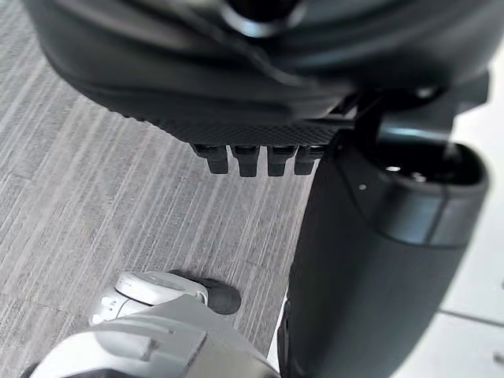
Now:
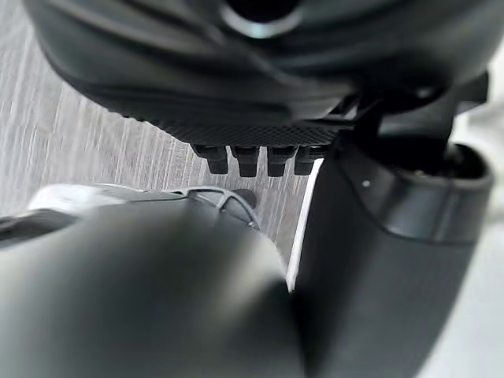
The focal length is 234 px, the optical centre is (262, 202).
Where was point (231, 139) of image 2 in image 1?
on the gripper
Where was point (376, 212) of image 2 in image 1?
on the gripper
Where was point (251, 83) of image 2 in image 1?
on the gripper
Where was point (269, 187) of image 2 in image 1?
[251, 265]
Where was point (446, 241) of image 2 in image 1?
on the gripper
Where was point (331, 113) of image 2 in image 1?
on the gripper
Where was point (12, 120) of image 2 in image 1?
out of view
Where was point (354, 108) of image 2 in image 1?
on the gripper
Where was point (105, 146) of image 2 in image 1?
[79, 210]
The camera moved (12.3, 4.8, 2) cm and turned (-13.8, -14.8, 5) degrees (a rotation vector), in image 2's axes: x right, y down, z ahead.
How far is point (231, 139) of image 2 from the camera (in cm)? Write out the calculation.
Match in image 1: it moves with the camera, so can't triangulate
Depth: about 8.3 cm
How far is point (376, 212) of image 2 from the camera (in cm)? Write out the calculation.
Match in image 1: it moves with the camera, so can't triangulate
Depth: about 4.8 cm
